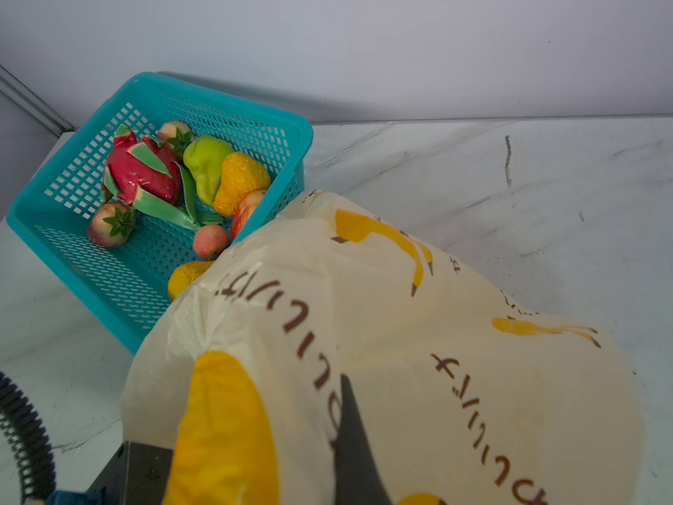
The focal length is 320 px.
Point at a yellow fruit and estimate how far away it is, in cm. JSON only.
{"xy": [244, 175], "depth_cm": 39.7}
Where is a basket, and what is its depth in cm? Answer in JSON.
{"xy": [119, 278], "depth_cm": 38.4}
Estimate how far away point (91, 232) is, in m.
0.438
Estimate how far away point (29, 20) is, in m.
0.484
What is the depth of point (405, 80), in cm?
41.4
